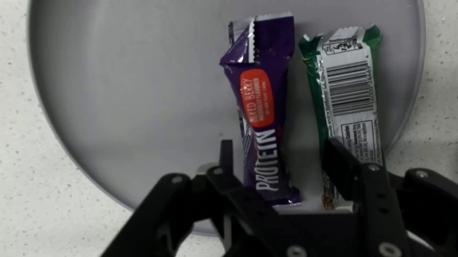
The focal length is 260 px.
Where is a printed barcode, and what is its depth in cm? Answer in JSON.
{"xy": [350, 94], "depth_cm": 16.7}
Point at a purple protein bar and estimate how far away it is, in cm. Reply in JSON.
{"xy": [253, 63], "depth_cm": 15.5}
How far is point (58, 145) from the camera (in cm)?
21.9
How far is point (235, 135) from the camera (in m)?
0.21
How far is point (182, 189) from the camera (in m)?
0.11
